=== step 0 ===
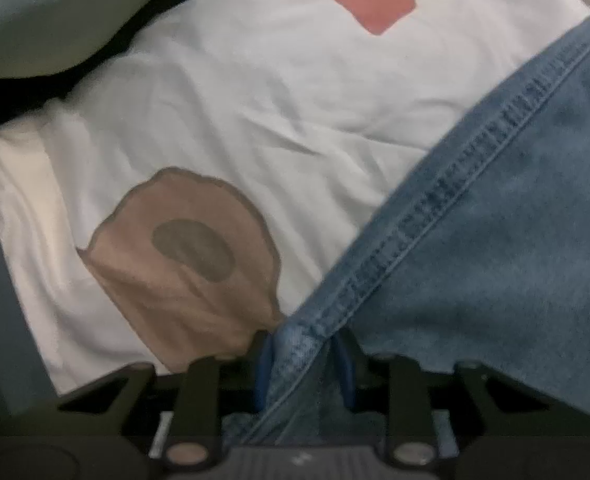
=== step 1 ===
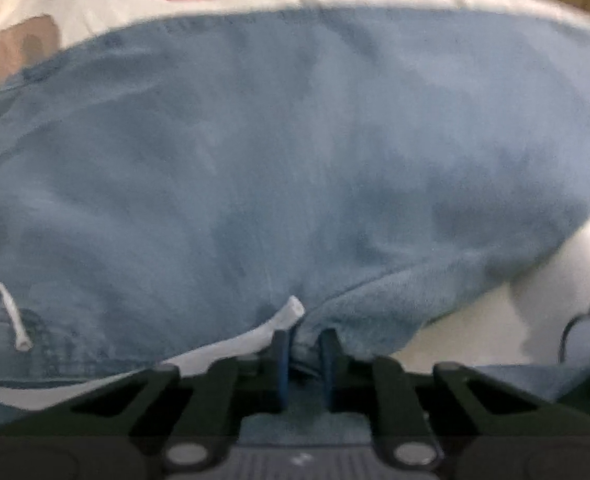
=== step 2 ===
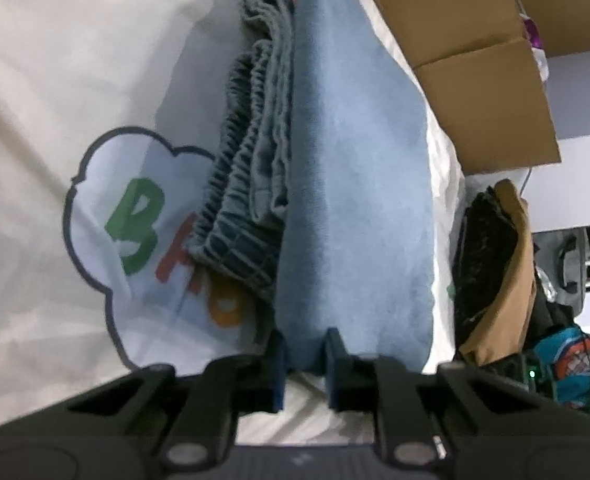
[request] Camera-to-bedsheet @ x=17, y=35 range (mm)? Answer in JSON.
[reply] {"value_mm": 109}
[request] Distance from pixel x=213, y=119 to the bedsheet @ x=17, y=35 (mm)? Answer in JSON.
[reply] {"value_mm": 118}
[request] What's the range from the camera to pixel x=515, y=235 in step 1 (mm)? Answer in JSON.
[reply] {"value_mm": 204}
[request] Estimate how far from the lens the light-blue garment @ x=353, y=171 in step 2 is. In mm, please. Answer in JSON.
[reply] {"value_mm": 179}
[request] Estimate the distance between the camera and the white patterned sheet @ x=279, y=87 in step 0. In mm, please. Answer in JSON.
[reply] {"value_mm": 154}
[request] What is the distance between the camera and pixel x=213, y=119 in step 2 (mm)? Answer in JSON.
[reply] {"value_mm": 203}
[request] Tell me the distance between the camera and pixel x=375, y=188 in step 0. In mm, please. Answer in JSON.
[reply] {"value_mm": 150}
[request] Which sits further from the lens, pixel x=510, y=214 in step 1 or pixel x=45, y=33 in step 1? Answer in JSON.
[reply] {"value": "pixel x=45, y=33 in step 1"}
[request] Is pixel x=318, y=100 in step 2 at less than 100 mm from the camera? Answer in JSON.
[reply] {"value": false}
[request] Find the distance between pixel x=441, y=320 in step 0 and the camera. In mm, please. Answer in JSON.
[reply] {"value_mm": 138}
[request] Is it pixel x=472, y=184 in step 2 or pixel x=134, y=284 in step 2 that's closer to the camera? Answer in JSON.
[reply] {"value": "pixel x=134, y=284 in step 2"}
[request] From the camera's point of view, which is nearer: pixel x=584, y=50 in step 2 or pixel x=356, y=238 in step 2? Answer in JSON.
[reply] {"value": "pixel x=356, y=238 in step 2"}
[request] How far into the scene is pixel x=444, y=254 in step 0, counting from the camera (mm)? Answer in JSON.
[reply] {"value_mm": 141}
